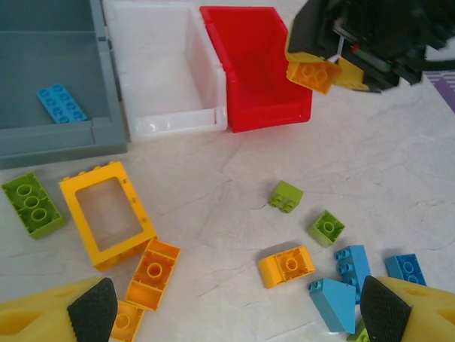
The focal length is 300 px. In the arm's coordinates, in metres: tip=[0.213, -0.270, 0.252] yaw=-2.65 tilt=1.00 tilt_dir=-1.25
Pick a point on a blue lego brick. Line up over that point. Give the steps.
Blue lego brick: at (57, 101)
Going straight down, the gripper lands at: (177, 333)
Gap right in the image: about -0.166 m
Gap up in the image: about 0.242 m
Image right, in the arm's axes = (cos(yaw), sin(yaw)) = (cos(-2.65), sin(-2.65)) = (-0.882, -0.472)
Image up, in the arm's axes = (-sin(yaw), cos(yaw)) = (0.472, -0.882)
Move = gap right * image right + gap up * image up = -0.166 * (-0.882, -0.472) + 0.242 * (0.472, -0.882) = (0.261, -0.135) m
Target = tip + move = (0.213, -0.270) + (0.261, -0.135) = (0.474, -0.405) m
Length of the move = sqrt(0.261^2 + (-0.135)^2) = 0.294 m
Lined up before the move (within 0.02 m)? 0.294 >= 0.02, so no
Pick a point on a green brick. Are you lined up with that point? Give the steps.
Green brick: at (39, 214)
Going straight down, the gripper lands at: (177, 333)
Gap right in the image: about -0.149 m
Gap up in the image: about 0.105 m
Image right, in the arm's axes = (cos(yaw), sin(yaw)) = (cos(-2.65), sin(-2.65)) = (-0.882, -0.472)
Image up, in the arm's axes = (-sin(yaw), cos(yaw)) = (0.472, -0.882)
Move = gap right * image right + gap up * image up = -0.149 * (-0.882, -0.472) + 0.105 * (0.472, -0.882) = (0.181, -0.022) m
Target = tip + move = (0.213, -0.270) + (0.181, -0.022) = (0.394, -0.292) m
Length of the move = sqrt(0.181^2 + (-0.022)^2) = 0.182 m
Lined up (within 0.02 m)? 0.182 >= 0.02, so no
